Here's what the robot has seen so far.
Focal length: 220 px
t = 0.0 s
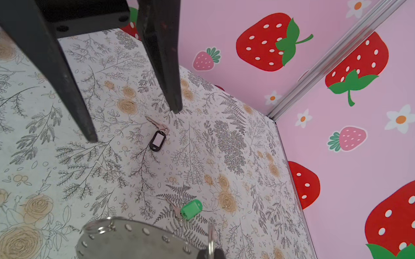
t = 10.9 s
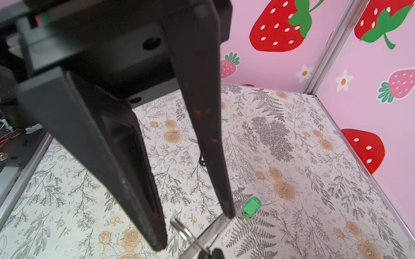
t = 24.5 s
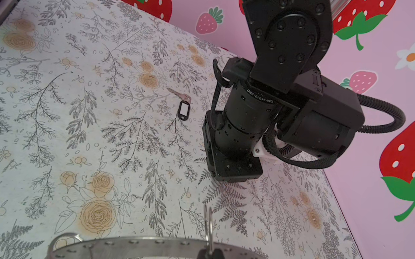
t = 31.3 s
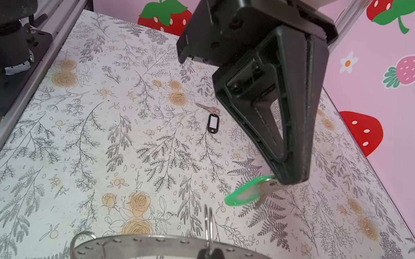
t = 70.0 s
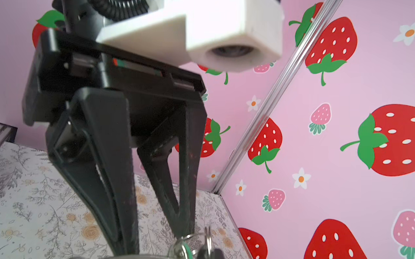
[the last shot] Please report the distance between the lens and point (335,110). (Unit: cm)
65.6

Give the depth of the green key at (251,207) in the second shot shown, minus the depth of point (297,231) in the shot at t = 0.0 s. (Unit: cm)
-9.9

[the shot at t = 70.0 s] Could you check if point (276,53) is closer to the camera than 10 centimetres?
Yes.

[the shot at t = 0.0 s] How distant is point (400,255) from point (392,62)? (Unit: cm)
41.7

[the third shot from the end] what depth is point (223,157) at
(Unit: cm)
29.0

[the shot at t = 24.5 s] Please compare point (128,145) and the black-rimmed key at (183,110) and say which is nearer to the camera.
point (128,145)

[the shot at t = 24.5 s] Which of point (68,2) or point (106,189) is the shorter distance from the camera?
point (106,189)

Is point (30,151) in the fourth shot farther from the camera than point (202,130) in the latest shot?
Yes.

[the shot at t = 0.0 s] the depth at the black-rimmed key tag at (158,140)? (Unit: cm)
42.4

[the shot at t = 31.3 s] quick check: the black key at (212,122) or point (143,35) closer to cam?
black key at (212,122)

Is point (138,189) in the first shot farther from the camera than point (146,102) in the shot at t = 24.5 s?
No.

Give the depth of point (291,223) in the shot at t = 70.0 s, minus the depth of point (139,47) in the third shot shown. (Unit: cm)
16.2

